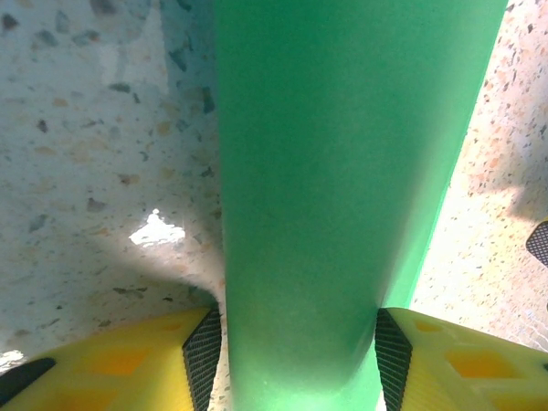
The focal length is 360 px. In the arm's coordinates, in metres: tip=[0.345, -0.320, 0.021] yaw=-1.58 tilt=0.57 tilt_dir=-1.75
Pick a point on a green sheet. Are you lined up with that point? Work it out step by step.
Green sheet: at (352, 72)
Spot straight below the gripper: (297, 321)
Offset right in the picture ~ 0.008 m
Offset up in the picture ~ 0.064 m
Picture right, in the arm's axes = (cos(yaw), sin(yaw)) = (cos(-1.58), sin(-1.58)) = (-0.009, -1.000)
Picture up, in the arm's axes = (-sin(yaw), cos(yaw)) = (1.000, -0.009)
Move = offset right * picture right + offset up * picture up = 0.008 * (-0.009, -1.000) + 0.064 * (1.000, -0.009) = (0.064, -0.009) m
Target = tip + move = (0.345, -0.320) + (0.064, -0.009) = (0.409, -0.329) m
Distance to move = sqrt(0.064**2 + (-0.009)**2) = 0.065 m
Lined up (within 0.02 m)? 0.065 >= 0.02, so no
